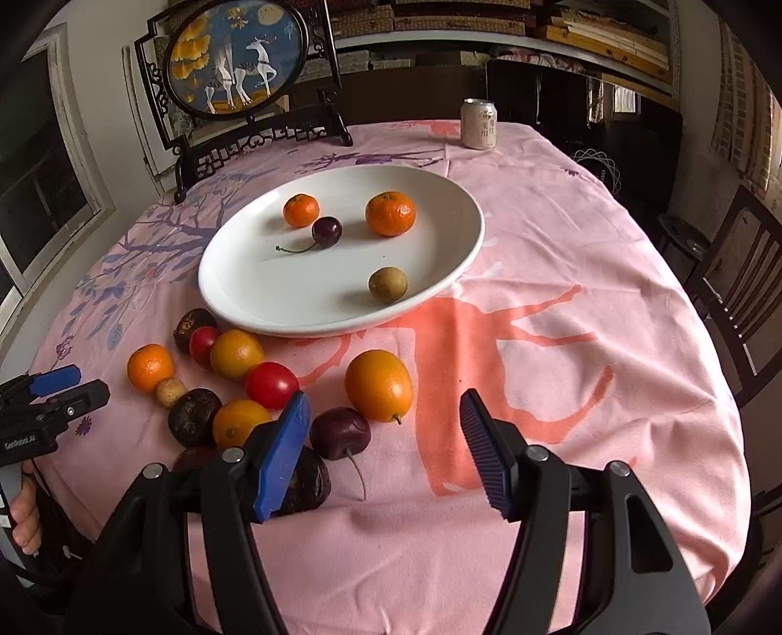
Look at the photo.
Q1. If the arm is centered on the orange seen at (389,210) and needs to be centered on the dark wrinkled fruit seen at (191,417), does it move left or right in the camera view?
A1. Left

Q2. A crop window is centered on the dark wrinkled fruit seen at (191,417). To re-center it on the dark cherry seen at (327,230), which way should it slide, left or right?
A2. Right

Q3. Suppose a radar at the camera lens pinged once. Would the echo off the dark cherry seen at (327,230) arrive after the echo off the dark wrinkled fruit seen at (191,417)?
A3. Yes

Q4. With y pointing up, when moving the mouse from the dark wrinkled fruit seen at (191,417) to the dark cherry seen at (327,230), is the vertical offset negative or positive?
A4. Positive

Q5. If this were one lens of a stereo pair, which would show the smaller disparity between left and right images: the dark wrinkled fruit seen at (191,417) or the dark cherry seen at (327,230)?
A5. The dark cherry

